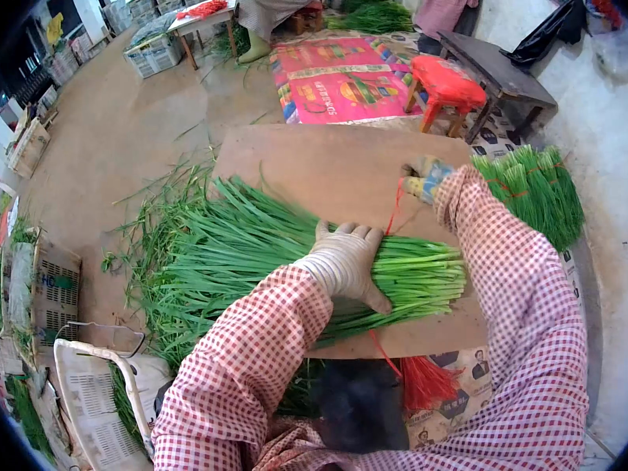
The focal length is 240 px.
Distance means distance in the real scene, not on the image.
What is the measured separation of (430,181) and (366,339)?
26.6cm

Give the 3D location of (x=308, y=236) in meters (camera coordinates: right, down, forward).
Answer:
(-0.009, 0.001, 0.389)

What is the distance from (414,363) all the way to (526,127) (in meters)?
1.45

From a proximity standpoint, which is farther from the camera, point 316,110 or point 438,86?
point 316,110

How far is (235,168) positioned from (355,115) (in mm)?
772

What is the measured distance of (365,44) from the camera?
4.124 ft

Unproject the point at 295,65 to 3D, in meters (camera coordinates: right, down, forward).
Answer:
(-0.123, -1.020, 1.187)

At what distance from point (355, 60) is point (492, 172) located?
1.05 m

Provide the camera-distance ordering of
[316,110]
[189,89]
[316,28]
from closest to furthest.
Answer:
[316,110] < [189,89] < [316,28]

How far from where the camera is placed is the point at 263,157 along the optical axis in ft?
1.60

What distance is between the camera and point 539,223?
0.68 meters

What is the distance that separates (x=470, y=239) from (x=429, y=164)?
12.1 cm

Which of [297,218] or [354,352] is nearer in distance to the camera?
[354,352]

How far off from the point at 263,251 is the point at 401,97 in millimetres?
1165

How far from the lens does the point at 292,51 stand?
1.26m

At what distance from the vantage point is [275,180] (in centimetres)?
47.1

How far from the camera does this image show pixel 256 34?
44.32 inches

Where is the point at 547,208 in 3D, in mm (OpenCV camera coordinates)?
(1022, -111, 673)

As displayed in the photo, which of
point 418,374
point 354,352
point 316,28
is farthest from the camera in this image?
point 316,28

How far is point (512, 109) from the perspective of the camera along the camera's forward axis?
3.112 ft

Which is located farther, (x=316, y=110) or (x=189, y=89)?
(x=189, y=89)

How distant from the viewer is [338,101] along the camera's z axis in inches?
41.94

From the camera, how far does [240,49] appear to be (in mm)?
1310
